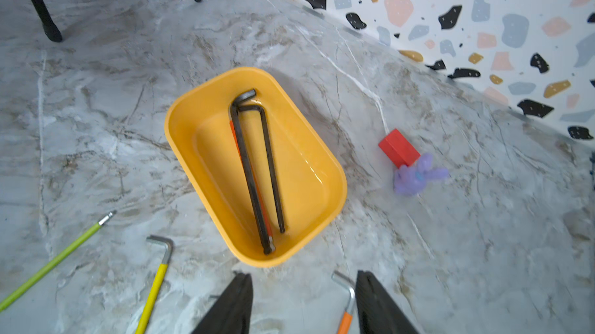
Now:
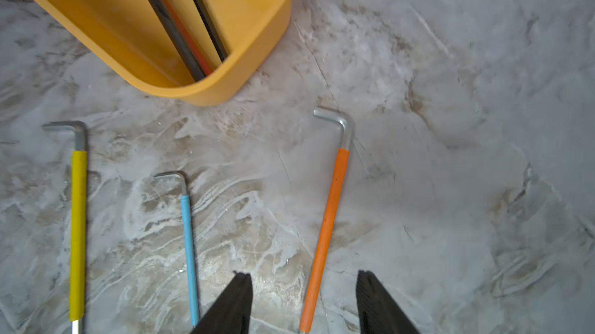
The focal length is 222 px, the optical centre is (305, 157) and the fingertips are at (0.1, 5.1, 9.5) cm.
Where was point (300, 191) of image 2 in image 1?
out of view
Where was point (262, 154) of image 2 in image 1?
[288, 299]
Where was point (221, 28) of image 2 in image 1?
[283, 203]
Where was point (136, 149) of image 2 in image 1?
[201, 271]
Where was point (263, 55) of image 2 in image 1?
[310, 233]
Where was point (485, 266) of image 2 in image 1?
out of view
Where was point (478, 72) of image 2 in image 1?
[450, 274]
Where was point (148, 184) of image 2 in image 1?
[202, 302]
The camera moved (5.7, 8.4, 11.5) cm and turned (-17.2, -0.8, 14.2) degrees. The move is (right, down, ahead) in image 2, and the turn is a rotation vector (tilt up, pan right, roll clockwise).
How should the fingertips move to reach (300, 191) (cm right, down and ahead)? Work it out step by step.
Match in image 1: out of view, so can't triangulate
Depth ≈ 21.5 cm
Right of the camera ≈ -0.5 cm
Down from the camera ≈ 3.1 cm
Offset = (right, down, depth) − fingertips = (-0.5, 3.1, 21.5) − (0.1, 5.1, 9.5) = (-0.6, -2.0, 12.0) cm
Between the fingers? no
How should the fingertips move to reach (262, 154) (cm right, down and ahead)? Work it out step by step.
Match in image 1: (288, 299)
Lens distortion: small, but non-square pixels can throw off triangulation
Depth ≈ 21.6 cm
Right of the camera = (x − centre x) × depth / focal length = (262 − 305) × 21.6 / 222 = -4.2 cm
Down from the camera = (y − centre y) × depth / focal length = (154 − 157) × 21.6 / 222 = -0.3 cm
Offset = (right, down, depth) − fingertips = (-4.2, -0.3, 21.6) − (0.1, 5.1, 9.5) = (-4.3, -5.4, 12.1) cm
Between the fingers? no
